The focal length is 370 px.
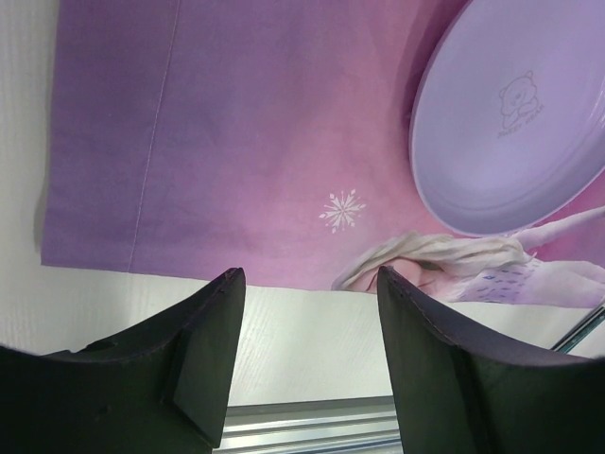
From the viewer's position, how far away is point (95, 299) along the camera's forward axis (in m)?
0.248

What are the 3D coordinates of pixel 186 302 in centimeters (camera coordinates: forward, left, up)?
(10.5, 3.4, -2.1)

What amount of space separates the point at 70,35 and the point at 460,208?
27.4 centimetres

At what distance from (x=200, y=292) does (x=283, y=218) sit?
0.480 ft

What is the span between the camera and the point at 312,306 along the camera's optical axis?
0.317m

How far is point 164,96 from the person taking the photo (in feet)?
0.634

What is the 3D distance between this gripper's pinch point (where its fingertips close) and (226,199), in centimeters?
10.8

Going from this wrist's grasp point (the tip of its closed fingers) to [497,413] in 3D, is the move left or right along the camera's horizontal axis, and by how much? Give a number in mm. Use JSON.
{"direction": "right", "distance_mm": 28}

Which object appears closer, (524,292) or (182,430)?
(182,430)

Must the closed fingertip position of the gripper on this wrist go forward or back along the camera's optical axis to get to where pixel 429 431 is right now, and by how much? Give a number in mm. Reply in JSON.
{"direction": "back", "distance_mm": 66}

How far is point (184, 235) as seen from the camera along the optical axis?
24.0cm

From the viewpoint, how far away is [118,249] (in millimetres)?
230

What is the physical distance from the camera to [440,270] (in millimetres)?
337

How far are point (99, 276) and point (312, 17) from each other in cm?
20.4

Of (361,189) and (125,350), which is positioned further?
(361,189)

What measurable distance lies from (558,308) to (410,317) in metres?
0.462

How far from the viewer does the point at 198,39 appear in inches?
7.24

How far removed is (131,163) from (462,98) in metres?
0.214

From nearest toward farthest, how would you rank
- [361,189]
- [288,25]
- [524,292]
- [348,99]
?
1. [288,25]
2. [348,99]
3. [361,189]
4. [524,292]

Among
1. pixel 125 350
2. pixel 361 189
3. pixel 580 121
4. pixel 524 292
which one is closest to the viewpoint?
pixel 125 350

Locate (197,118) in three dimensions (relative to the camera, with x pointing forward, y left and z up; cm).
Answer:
(20.4, 6.1, 6.0)

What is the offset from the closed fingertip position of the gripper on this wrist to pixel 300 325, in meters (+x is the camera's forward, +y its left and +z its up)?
(0.176, 0.007, -0.067)

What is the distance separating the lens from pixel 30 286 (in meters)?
0.229

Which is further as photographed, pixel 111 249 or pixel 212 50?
pixel 111 249

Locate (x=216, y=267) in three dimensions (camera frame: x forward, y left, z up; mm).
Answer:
(261, 64, -28)

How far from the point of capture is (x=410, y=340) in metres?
0.098

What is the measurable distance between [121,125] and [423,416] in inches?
7.63
